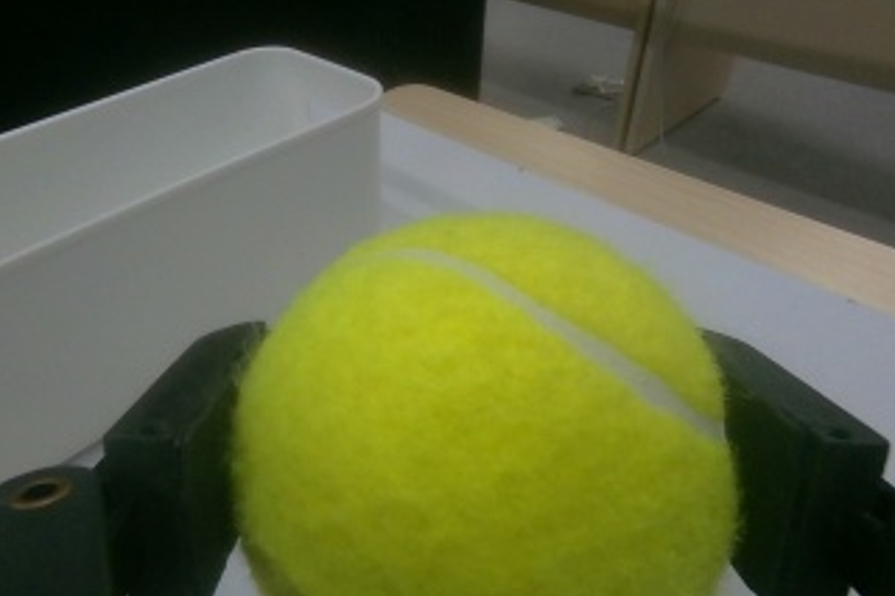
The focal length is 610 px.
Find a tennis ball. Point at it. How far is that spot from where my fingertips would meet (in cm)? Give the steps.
Where the fingertips would meet: at (458, 354), depth ≈ 11.2 cm
Tennis ball: at (488, 491), depth ≈ 6.1 cm
Forward = object depth − fingertip depth = 6.1 − 11.2 = -5.1 cm
Right of the fingertips ≈ -0.1 cm
Down from the fingertips ≈ 1.1 cm
Total distance = √(forward² + right² + down²) = √((-5.1)² + (-0.1)² + 1.1²) = 5.2 cm
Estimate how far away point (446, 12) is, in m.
1.307
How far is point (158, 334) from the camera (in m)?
0.242
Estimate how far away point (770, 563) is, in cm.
7.2
